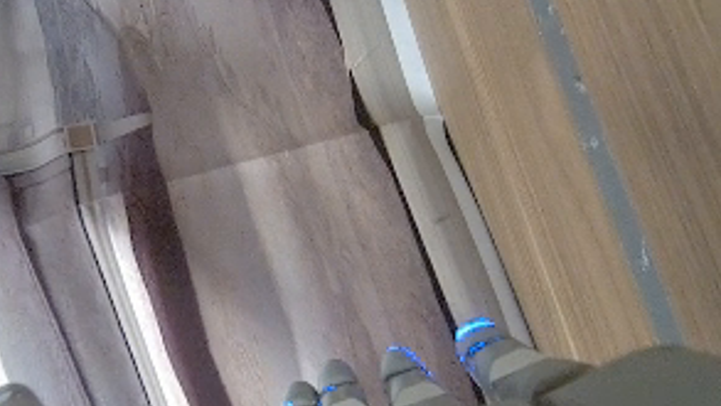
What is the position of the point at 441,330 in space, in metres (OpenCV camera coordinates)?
(0.053, 0.082, 0.399)

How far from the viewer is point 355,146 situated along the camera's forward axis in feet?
1.483

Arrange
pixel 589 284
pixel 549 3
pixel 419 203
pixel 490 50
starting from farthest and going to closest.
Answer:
pixel 419 203 → pixel 490 50 → pixel 589 284 → pixel 549 3

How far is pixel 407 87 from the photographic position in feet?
1.590

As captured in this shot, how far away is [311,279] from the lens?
392mm

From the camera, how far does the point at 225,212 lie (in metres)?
0.402

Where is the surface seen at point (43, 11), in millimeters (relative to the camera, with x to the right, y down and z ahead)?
(-291, -167, 479)

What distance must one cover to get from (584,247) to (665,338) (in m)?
0.059

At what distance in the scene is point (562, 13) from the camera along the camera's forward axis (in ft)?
0.932

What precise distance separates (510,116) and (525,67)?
3.9 centimetres

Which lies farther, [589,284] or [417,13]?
[417,13]

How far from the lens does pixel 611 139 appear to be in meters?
0.272

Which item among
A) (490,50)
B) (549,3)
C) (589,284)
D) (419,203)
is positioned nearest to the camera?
(549,3)

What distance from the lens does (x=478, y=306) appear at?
416 mm

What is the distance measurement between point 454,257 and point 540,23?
0.548 ft

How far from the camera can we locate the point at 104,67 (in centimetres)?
45.9

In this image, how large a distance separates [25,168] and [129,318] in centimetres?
14.6

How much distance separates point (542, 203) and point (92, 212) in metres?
0.295

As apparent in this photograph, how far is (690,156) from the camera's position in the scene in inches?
9.08

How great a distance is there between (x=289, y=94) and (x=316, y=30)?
5.6 centimetres

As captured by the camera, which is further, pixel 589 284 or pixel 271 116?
pixel 271 116

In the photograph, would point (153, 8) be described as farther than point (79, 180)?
Yes

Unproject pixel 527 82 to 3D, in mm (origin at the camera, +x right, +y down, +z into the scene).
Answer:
(79, -53, 330)
